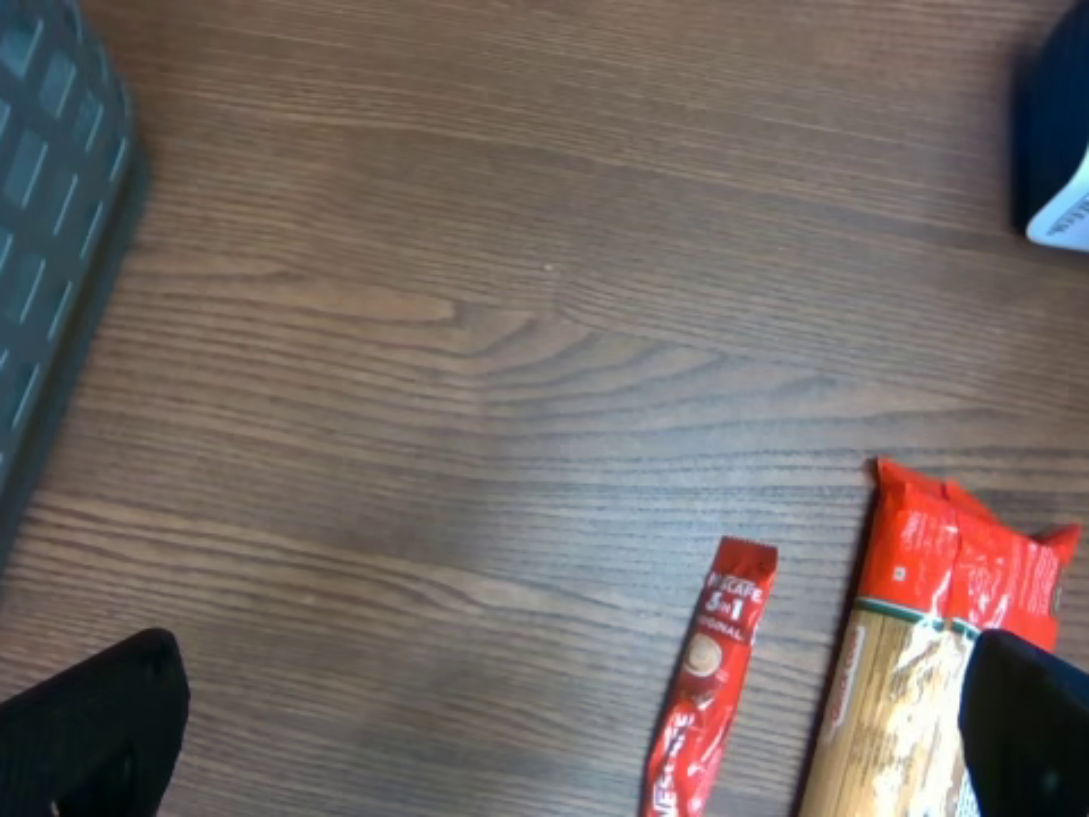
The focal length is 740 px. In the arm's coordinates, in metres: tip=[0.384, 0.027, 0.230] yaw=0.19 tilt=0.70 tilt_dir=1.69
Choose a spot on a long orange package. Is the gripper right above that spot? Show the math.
Long orange package: at (684, 763)
Going straight down, the gripper lands at: (524, 618)
Error right in the image: about 0.067 m
Error up in the image: about -0.058 m
Image right, in the arm's axes = (cos(yaw), sin(yaw)) = (cos(0.19), sin(0.19)) = (0.982, 0.189)
Image up, in the arm's axes = (-sin(yaw), cos(yaw)) = (-0.189, 0.982)
Move = error right * image right + error up * image up = 0.067 * (0.982, 0.189) + (-0.058) * (-0.189, 0.982) = (0.077, -0.044) m
Target = tip + move = (0.384, 0.027) + (0.077, -0.044) = (0.461, -0.017) m
Length of the move = sqrt(0.077^2 + (-0.044)^2) = 0.089 m
Lined up (within 0.02 m)? 0.089 >= 0.02, so no
